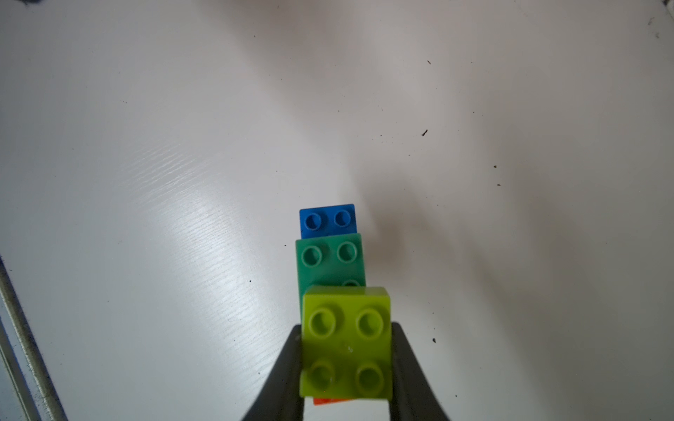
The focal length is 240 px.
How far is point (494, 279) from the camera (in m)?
0.232
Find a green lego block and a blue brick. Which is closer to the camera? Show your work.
Green lego block: at (347, 314), depth ≈ 8.3 cm
Blue brick: at (326, 221), depth ≈ 12.1 cm
Compare the depths: 8.3 < 12.1
Closer to the camera: green lego block
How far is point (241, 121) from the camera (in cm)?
23.1
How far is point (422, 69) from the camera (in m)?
0.243
